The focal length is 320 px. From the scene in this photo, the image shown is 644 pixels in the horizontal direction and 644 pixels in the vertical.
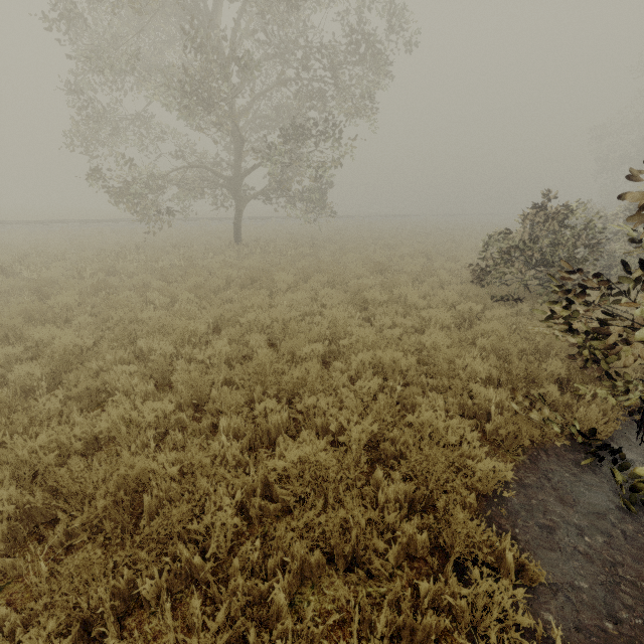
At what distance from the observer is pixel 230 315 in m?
7.54

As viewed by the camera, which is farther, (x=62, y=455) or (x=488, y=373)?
(x=488, y=373)

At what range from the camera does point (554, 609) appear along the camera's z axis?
8.45 ft

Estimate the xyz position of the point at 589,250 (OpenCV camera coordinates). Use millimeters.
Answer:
(7085, -1908, 8539)

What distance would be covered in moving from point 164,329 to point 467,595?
622 cm

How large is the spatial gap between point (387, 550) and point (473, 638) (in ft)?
2.63

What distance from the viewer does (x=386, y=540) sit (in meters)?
3.01

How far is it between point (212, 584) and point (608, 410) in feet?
17.6

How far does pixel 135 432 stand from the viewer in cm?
388

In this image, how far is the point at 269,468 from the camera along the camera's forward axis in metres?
3.27

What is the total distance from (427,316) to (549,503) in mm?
4447

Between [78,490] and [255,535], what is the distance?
1638 mm

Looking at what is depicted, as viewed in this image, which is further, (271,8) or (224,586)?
(271,8)

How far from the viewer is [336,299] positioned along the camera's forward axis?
8.59 m

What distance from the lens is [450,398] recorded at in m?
4.84

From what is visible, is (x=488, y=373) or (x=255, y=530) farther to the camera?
(x=488, y=373)

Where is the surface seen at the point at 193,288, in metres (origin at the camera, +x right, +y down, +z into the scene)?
(-3.58, -0.94, 8.98)

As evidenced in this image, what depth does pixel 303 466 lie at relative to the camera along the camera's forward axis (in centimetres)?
326

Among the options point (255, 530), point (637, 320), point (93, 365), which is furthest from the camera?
point (93, 365)

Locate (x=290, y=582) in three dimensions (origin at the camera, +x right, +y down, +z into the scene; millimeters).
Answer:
(-249, 2045, 2531)

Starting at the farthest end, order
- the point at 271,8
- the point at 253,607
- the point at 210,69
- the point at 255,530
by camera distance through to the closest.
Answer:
the point at 271,8, the point at 210,69, the point at 255,530, the point at 253,607

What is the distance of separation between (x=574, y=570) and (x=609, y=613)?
0.33 m

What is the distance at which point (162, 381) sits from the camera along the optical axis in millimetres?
5363
